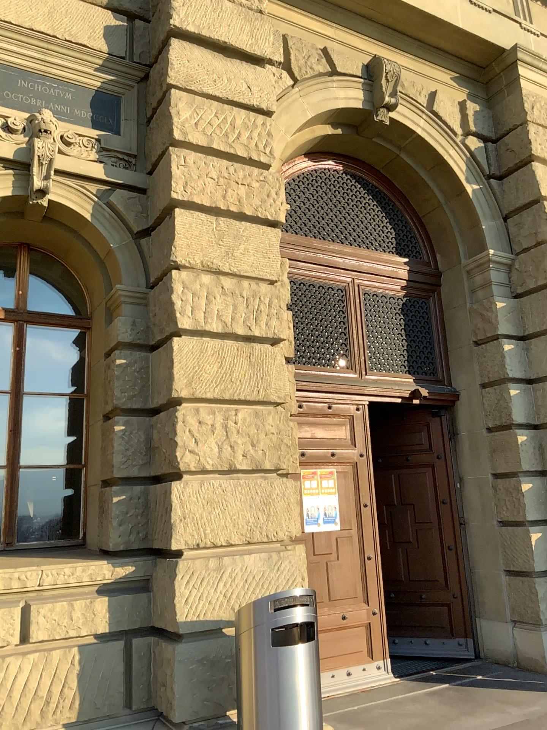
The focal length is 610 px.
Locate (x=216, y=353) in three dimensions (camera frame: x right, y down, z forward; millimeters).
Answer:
(-412, -26, 4477)

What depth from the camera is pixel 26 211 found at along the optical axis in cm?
471

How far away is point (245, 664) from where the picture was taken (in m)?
3.77

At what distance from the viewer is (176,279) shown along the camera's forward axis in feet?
14.8

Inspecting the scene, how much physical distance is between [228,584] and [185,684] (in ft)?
2.10

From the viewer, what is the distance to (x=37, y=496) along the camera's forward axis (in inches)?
196

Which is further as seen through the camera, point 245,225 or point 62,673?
point 245,225

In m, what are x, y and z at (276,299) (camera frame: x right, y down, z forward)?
(0.03, -0.46, 4.84)

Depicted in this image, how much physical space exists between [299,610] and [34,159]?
3802 millimetres

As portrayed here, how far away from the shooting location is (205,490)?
4180mm

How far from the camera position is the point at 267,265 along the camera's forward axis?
16.0ft

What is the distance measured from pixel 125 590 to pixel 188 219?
106 inches

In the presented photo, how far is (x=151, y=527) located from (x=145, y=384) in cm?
105

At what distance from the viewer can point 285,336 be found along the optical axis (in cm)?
478

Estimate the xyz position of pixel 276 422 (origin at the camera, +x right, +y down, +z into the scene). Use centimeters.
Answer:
(3, 49, 455)

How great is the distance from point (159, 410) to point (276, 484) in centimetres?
103

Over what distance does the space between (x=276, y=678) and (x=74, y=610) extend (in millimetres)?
1478

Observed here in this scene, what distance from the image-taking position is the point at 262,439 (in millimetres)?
4484

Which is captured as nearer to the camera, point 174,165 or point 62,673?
point 62,673

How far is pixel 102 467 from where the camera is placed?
14.8 feet
